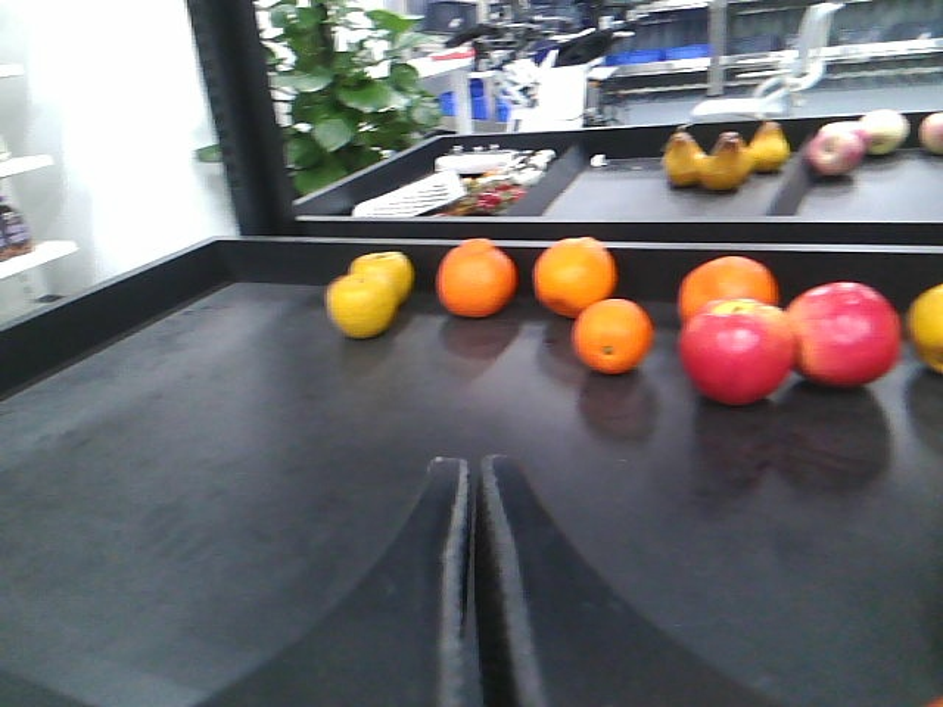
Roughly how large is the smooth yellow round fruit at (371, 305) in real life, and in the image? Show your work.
True span ≈ 8.7 cm
Edge pixels: (326, 305), (397, 305)
Span in pixels = 397 − 326 = 71 px
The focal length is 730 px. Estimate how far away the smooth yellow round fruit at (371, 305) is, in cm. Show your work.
Depth = focal length × true span ÷ span in pixels = 730 × 8.7 ÷ 71 = 89.5 cm
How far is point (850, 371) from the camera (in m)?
0.628
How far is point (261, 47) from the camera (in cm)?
110.8
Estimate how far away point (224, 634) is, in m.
0.474
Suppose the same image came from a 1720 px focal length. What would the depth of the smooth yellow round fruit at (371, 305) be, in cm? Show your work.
Depth = focal length × true span ÷ span in pixels = 1720 × 8.7 ÷ 71 = 210.8 cm
